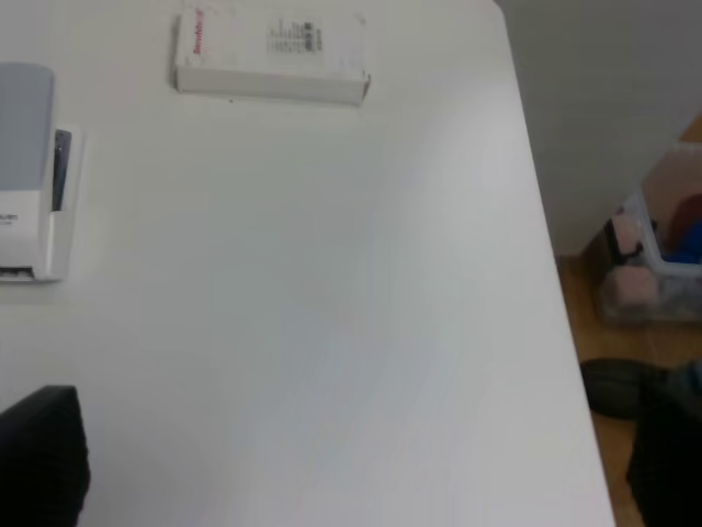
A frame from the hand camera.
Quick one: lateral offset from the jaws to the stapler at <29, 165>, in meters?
Left by 0.193 m
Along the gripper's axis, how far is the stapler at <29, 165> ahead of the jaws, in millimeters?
About 314 mm
